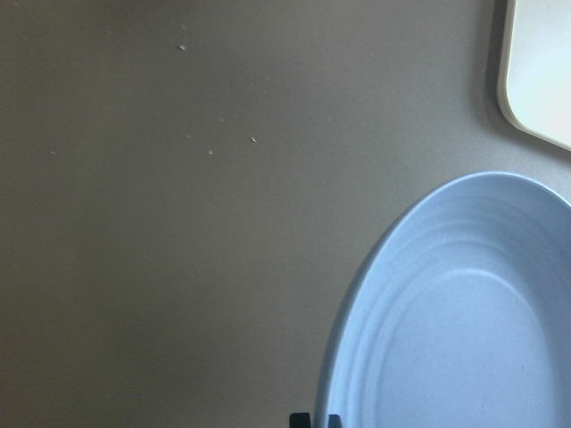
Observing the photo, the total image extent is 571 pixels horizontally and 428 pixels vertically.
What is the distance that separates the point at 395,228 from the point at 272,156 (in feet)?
0.363

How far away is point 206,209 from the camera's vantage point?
251 millimetres

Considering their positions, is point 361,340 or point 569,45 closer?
point 361,340

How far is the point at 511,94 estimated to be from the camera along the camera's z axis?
1.189ft

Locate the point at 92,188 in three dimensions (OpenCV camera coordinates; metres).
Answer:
(-0.105, -0.015, 0.225)

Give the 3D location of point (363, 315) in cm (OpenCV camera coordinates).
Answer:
(3.4, 4.3, 18.2)

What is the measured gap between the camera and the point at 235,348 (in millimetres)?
257

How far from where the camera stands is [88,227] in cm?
22.4

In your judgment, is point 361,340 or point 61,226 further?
point 61,226

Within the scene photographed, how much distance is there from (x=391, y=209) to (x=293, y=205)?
0.263 ft

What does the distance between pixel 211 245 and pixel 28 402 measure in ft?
0.402

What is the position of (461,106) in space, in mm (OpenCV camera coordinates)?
(144, -90, 340)

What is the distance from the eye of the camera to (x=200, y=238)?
0.818 ft

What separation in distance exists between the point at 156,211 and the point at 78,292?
0.194 ft

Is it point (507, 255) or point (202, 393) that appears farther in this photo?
point (202, 393)

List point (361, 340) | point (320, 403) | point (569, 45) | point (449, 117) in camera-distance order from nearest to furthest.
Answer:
point (320, 403)
point (361, 340)
point (449, 117)
point (569, 45)

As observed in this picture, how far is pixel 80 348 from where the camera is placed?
221 mm

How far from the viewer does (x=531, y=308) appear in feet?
0.756

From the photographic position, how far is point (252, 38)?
0.265m

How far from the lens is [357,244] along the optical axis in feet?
0.971

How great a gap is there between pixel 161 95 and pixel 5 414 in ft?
0.608

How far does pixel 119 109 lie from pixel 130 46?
3.7 centimetres

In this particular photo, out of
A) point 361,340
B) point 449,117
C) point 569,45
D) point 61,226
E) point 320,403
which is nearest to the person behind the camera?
point 320,403
